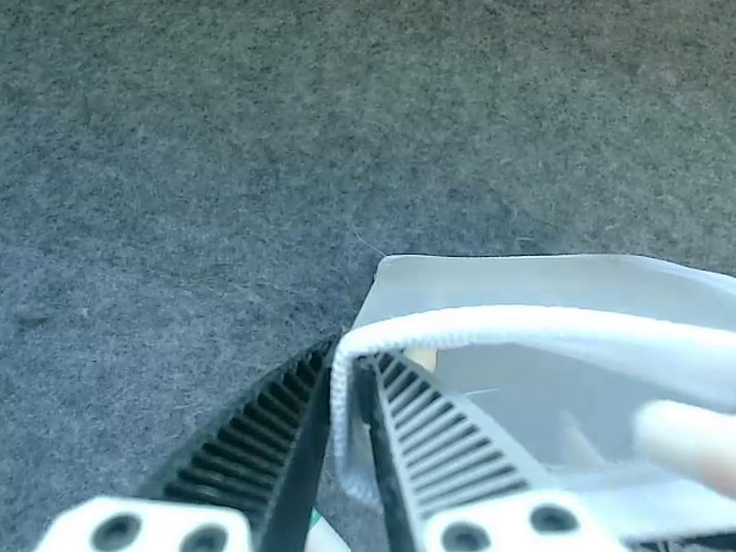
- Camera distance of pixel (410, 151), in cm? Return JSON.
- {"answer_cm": 28.2}
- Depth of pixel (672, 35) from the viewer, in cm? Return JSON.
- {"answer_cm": 29.9}
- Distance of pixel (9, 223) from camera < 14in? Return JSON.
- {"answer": true}
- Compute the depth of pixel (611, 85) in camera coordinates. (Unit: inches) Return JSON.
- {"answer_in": 11.5}
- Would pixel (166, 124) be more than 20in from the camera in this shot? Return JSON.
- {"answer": false}
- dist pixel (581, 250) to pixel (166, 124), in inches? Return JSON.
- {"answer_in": 8.6}
